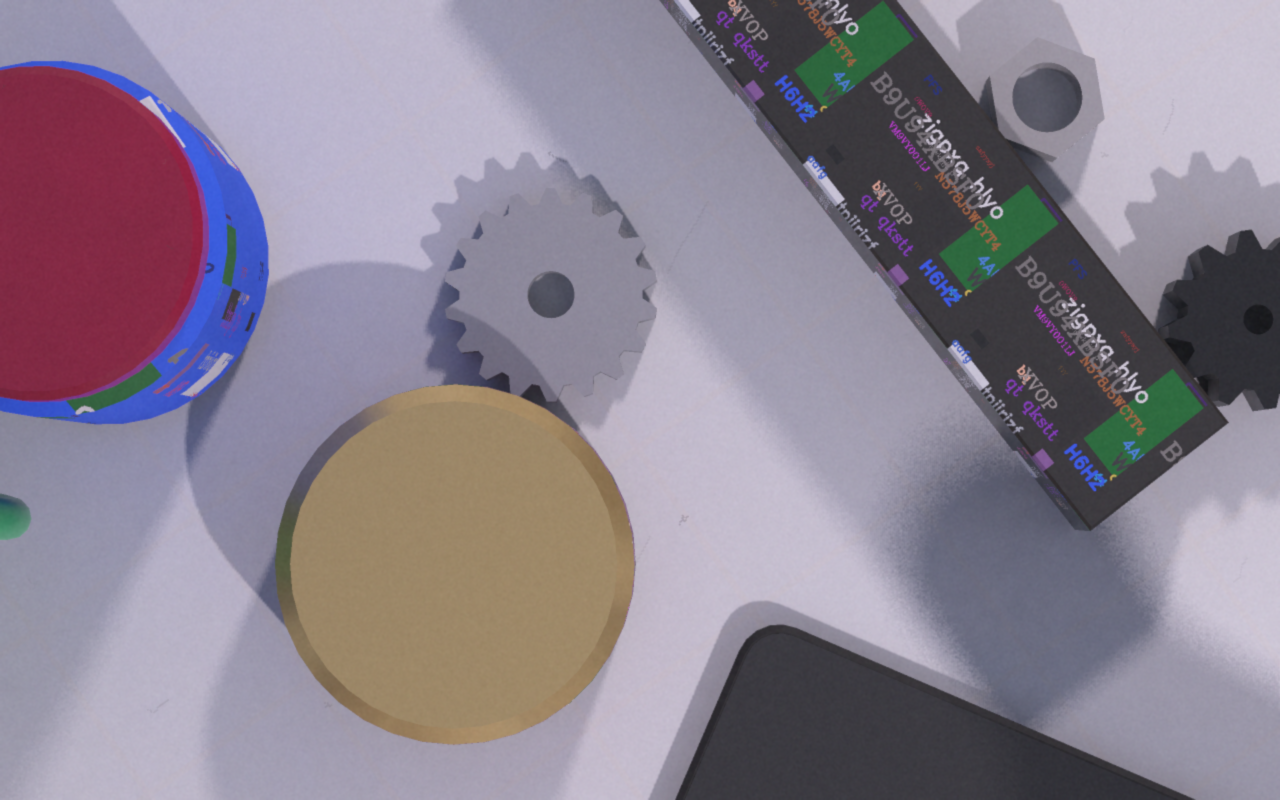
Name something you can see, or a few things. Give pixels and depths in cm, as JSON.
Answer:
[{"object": "nut", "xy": [1058, 62], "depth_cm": 94.8}]

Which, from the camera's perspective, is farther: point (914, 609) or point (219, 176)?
point (914, 609)

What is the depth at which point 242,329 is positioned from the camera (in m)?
0.93

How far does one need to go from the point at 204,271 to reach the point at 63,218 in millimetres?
33

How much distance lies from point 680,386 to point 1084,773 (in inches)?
5.33

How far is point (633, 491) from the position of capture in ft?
3.15

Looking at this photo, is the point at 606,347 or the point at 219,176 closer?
the point at 219,176

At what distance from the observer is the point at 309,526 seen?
0.93 metres

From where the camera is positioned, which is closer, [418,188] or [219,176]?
[219,176]

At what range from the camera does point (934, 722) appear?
0.95m

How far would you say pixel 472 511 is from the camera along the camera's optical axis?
0.93 m

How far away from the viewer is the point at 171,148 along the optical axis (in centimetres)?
84.7

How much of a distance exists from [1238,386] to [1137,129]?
0.07m

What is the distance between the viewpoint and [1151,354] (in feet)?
3.03

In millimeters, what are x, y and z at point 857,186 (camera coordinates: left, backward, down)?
(-51, -924, -50)

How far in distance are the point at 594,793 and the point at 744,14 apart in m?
0.19

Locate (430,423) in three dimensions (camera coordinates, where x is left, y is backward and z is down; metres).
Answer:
(0.049, -0.926, 0.006)

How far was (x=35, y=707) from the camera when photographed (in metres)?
0.96
